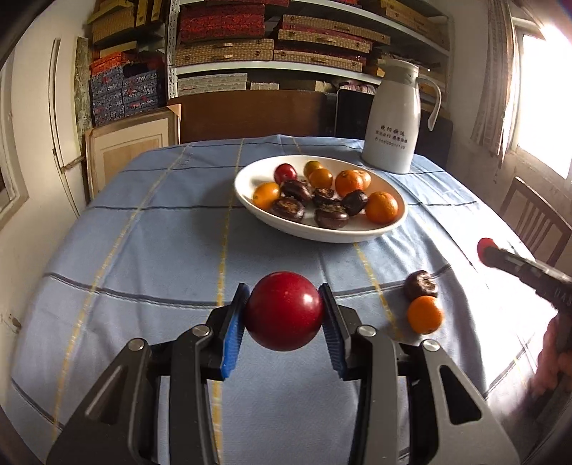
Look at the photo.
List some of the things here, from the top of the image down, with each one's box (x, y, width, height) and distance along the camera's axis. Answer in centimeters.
1. white thermos jug: [362, 59, 80, 114]; 42.9 cm
2. white plate: [234, 155, 174, 88]; 27.3 cm
3. small orange fruit: [303, 161, 20, 17]; 36.2 cm
4. small orange fruit: [309, 168, 24, 21]; 33.1 cm
5. small orange fruit: [335, 170, 29, 28]; 31.4 cm
6. small orange fruit: [354, 170, 17, 20]; 34.7 cm
7. dark brown water chestnut: [280, 180, 32, 25]; 28.0 cm
8. small orange fruit: [252, 182, 28, 28]; 27.4 cm
9. dark brown water chestnut: [312, 188, 29, 19]; 29.3 cm
10. dark brown water chestnut: [341, 190, 27, 26]; 27.3 cm
11. small orange fruit: [365, 192, 34, 33]; 26.2 cm
12. dark brown water chestnut: [270, 197, 35, 25]; 25.9 cm
13. dark brown water chestnut: [314, 204, 35, 26]; 25.3 cm
14. dark brown water chestnut: [403, 270, 35, 32]; 19.0 cm
15. small orange fruit: [407, 295, 37, 39]; 15.2 cm

